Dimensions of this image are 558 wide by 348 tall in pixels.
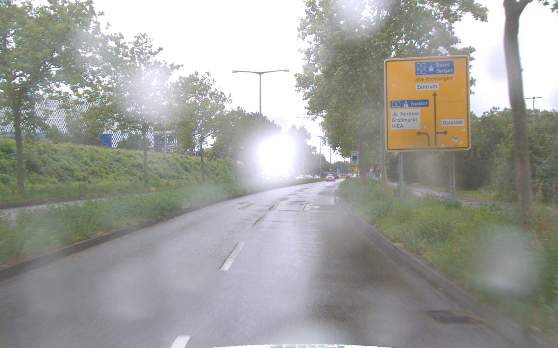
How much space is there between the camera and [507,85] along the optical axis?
15.5 m

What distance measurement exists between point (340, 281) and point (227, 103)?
131ft

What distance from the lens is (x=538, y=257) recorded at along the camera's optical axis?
481cm

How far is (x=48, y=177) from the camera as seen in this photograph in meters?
49.3

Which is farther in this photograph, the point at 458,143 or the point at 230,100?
the point at 230,100

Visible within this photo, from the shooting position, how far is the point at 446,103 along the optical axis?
16.2 metres

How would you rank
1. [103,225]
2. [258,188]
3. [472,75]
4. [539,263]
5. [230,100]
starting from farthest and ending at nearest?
[230,100]
[258,188]
[472,75]
[103,225]
[539,263]

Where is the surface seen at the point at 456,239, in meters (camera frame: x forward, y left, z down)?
(9.05, -3.33, 1.26)

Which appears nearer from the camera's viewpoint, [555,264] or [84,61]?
[555,264]

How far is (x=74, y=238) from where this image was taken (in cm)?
889

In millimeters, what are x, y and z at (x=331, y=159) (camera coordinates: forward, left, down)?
(16865, -1729, -385)

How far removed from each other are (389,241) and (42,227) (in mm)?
6703

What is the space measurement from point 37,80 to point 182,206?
934 cm

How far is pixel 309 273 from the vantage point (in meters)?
7.18

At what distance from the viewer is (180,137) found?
170ft

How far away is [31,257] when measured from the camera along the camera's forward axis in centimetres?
718

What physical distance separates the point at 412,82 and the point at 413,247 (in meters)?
9.15

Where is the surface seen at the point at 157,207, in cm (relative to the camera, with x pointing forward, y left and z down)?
(1440, 387, 107)

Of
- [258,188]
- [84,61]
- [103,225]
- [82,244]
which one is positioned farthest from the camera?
[258,188]

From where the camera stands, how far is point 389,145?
16.4m

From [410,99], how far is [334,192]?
4.11 metres

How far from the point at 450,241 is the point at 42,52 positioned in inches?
678

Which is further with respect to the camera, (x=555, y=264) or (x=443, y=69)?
(x=443, y=69)
